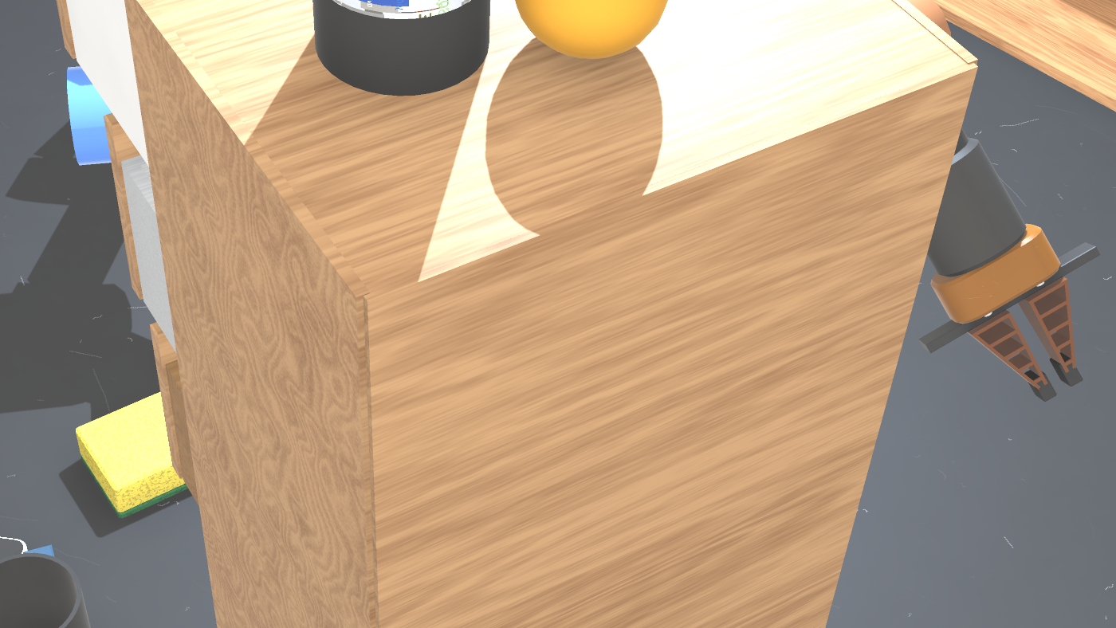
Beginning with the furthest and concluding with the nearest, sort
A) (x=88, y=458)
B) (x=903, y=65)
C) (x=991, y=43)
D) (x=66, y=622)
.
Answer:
(x=991, y=43), (x=88, y=458), (x=66, y=622), (x=903, y=65)

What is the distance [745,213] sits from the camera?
776 millimetres

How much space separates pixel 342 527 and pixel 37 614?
49.3 cm

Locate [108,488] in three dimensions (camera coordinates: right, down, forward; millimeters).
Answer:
(-325, 126, 1304)

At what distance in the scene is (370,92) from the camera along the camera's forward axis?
0.765m

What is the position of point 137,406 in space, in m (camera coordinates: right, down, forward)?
(-0.312, 0.069, 1.341)

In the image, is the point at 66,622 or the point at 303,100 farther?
the point at 66,622

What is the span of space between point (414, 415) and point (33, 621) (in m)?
0.594

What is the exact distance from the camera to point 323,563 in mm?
868

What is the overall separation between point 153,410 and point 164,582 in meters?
0.136

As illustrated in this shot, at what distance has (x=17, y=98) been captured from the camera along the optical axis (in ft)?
5.367

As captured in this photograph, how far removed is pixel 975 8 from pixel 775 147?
110.5cm

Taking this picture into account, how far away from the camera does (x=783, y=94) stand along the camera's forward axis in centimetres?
77.8

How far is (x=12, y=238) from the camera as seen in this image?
1.509 metres

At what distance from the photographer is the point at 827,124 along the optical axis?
2.511 ft

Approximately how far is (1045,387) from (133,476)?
0.641 meters

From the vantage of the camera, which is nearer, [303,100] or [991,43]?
[303,100]

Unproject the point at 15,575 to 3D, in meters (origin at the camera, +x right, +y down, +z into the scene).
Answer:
(-0.356, 0.171, 1.187)

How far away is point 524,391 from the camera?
0.772m

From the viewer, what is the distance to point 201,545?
1300 mm

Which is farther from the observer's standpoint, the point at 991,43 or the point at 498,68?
the point at 991,43

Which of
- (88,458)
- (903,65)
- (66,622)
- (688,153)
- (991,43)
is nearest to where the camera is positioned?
(688,153)

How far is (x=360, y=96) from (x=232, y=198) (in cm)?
7.3
